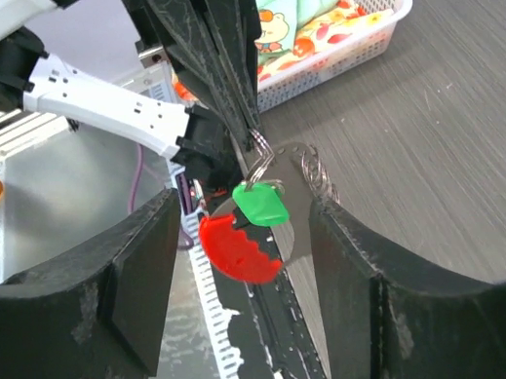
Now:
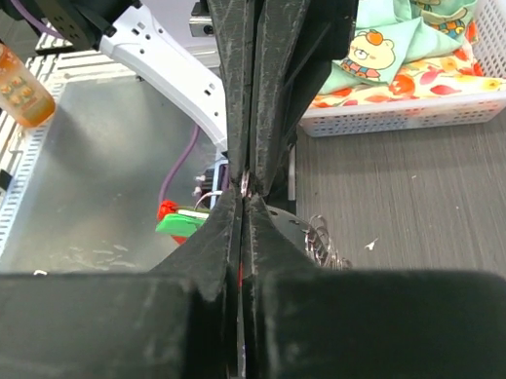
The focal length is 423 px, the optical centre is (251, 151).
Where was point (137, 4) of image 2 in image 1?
[45, 55]
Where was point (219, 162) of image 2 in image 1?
[174, 173]
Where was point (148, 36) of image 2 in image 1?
[65, 80]
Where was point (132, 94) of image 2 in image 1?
[71, 146]
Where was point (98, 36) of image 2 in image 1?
[19, 95]
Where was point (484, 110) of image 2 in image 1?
[376, 42]
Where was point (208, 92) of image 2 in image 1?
[137, 110]
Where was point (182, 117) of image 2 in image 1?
[124, 146]
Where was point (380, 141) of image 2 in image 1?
[304, 101]
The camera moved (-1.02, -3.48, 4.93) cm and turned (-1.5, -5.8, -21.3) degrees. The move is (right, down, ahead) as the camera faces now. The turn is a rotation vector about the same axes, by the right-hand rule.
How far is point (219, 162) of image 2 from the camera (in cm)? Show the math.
In image 1: (174, 173)
Lens distortion: small
With the camera's turn undone = (174, 173) rotated by (1.5, 5.8, 21.3) degrees = (216, 141)
Parallax in y = 141 − 162 = -21 px
Pixels from centre = 141 − 151 = -10 px
Depth = (focal length × move down − pixels from centre × move ahead) / parallax = (423 × (-3.48) − (-10) × 4.93) / (-21) = (-1472.04 − (-49.3)) / (-21) = -1422.74 / (-21) = 67.7 cm
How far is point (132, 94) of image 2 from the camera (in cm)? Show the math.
In image 1: (71, 146)
Lens distortion: small
With the camera's turn undone = (71, 146) rotated by (1.5, 5.8, 21.3) degrees = (134, 80)
Parallax in y = 80 − 94 = -14 px
Pixels from centre = 80 − 151 = -71 px
Depth = (focal length × move down − pixels from centre × move ahead) / parallax = (423 × (-3.48) − (-71) × 4.93) / (-14) = (-1472.04 − (-350.03)) / (-14) = -1122.01 / (-14) = 80.1 cm
